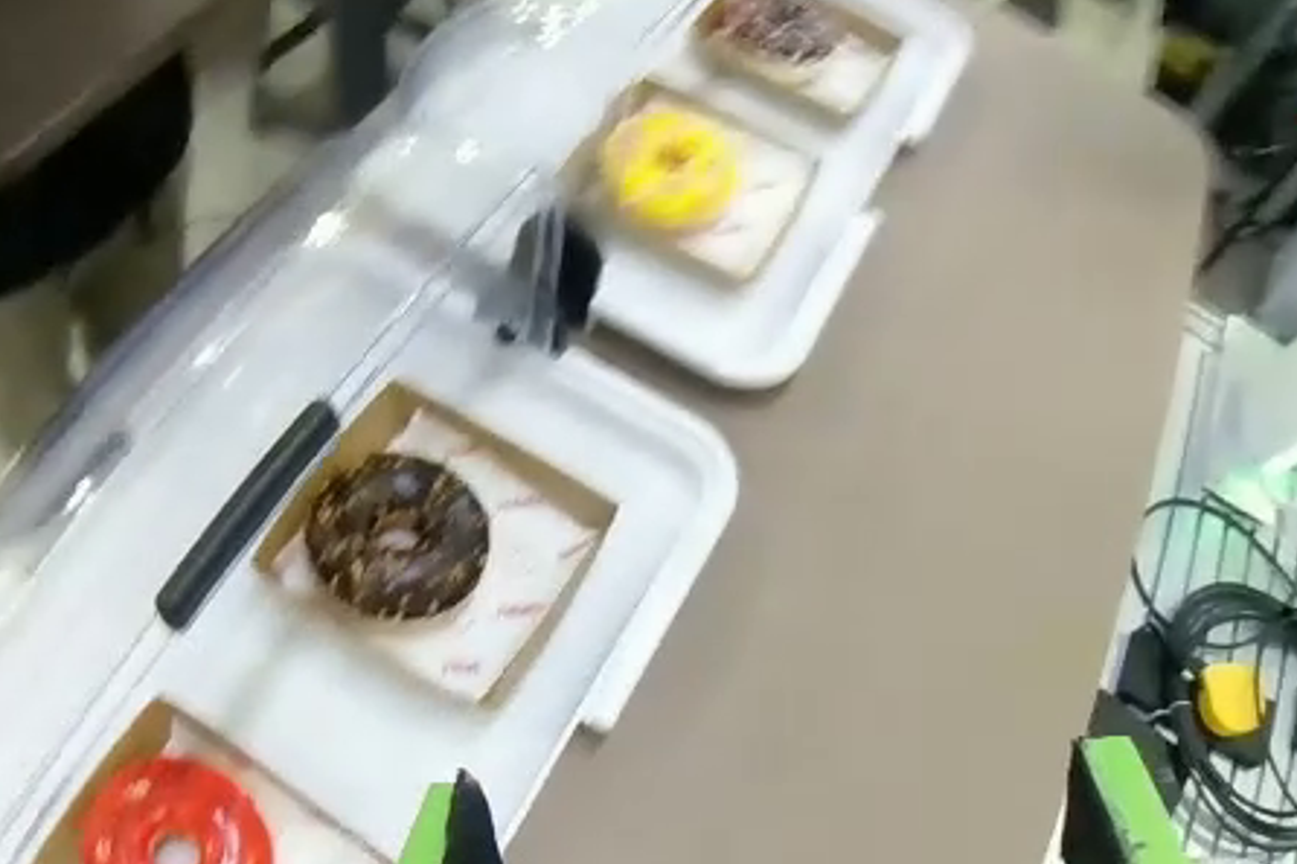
In the frame, the yellow donut near 673,164 relative to the chocolate donut near 394,536 is on the right.
To reach the red donut near 155,804, the chocolate donut near 394,536 would have to move horizontally in the image, toward the left.
The depth of the yellow donut near 673,164 relative to the red donut near 155,804, from the camera's perspective: farther.
The yellow donut near 673,164 is the target; the vertical direction the box near 551,522 needs to travel in the image is up.
The red donut near 155,804 is the target; the vertical direction the box near 551,522 needs to travel in the image is down.
In image terms, the vertical direction the red donut near 155,804 must move to reach the chocolate donut near 394,536 is up.
